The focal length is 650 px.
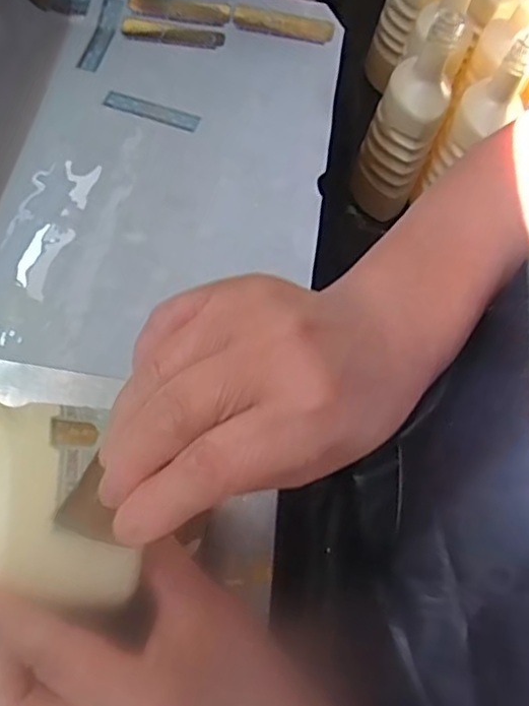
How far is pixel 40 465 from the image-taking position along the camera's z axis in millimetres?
267

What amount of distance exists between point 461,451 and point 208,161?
0.33m

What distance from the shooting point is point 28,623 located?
24.4 cm

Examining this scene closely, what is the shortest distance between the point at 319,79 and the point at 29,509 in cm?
45.5

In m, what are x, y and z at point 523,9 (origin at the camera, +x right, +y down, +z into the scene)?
(0.271, -0.362, 0.673)

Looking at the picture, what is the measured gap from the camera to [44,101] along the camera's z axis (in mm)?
533

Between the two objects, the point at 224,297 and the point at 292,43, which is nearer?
the point at 224,297

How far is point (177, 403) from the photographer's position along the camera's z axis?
0.706 feet

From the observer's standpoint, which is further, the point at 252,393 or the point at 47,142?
the point at 47,142

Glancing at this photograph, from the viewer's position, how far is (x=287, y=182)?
512mm

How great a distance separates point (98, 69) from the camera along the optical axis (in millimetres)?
553

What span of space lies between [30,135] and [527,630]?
0.49m

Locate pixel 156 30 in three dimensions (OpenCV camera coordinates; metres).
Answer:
(-0.099, -0.293, 0.575)

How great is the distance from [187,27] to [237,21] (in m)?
0.05

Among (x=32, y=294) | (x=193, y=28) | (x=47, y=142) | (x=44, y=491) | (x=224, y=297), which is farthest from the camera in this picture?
(x=193, y=28)

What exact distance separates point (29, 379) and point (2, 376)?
19mm

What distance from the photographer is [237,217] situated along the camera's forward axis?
496 mm

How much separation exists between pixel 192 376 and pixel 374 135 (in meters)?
0.60

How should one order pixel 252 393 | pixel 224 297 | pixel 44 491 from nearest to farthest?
pixel 252 393
pixel 224 297
pixel 44 491

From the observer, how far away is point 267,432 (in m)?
0.21

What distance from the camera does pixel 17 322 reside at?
0.45 m

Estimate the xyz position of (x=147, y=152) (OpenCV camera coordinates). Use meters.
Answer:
(-0.095, -0.163, 0.517)

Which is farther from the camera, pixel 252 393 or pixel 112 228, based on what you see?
pixel 112 228
